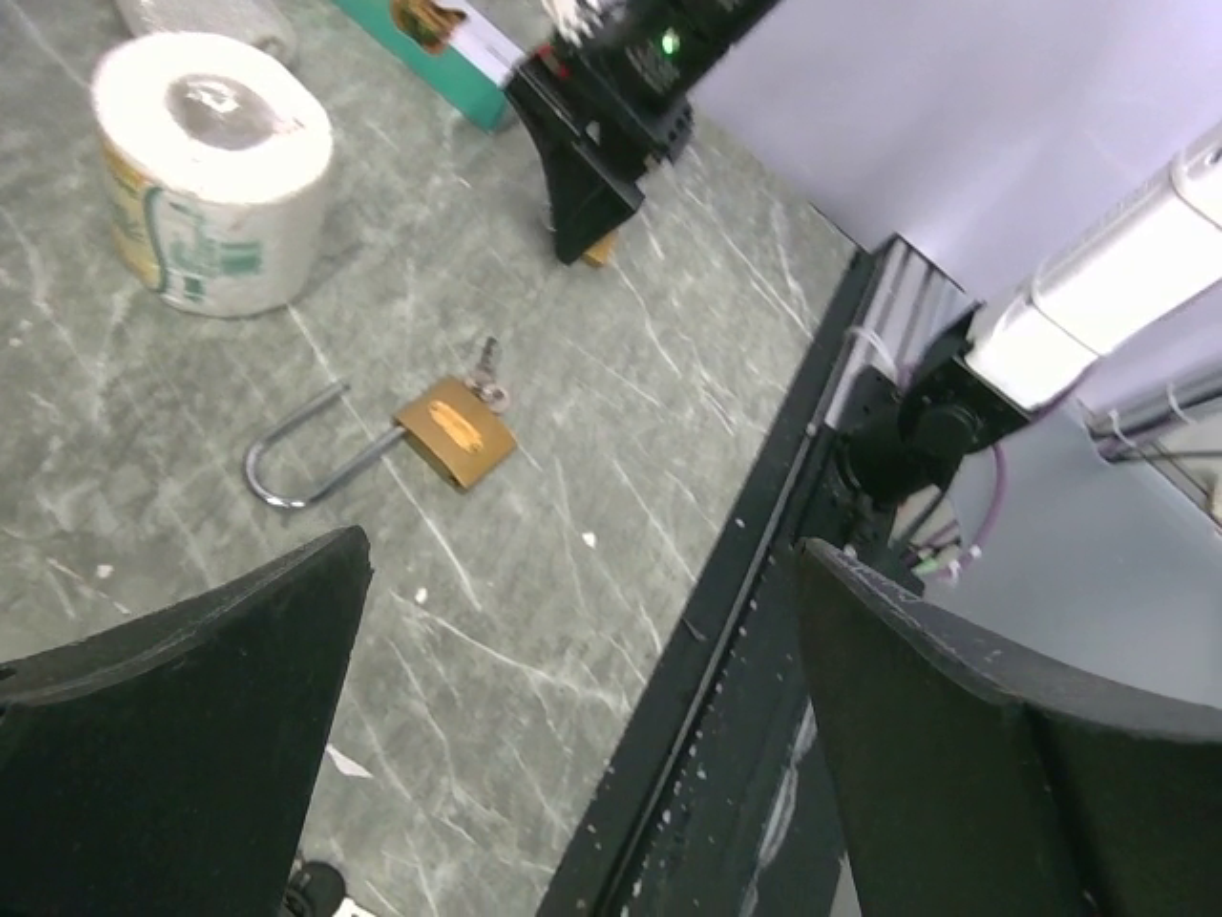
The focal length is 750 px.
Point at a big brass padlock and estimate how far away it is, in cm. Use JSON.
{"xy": [451, 428], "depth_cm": 41.8}
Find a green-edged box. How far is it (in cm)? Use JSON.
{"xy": [447, 42], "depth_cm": 50.8}
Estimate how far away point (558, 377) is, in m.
0.484
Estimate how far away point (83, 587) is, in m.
0.325
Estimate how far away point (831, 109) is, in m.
0.671
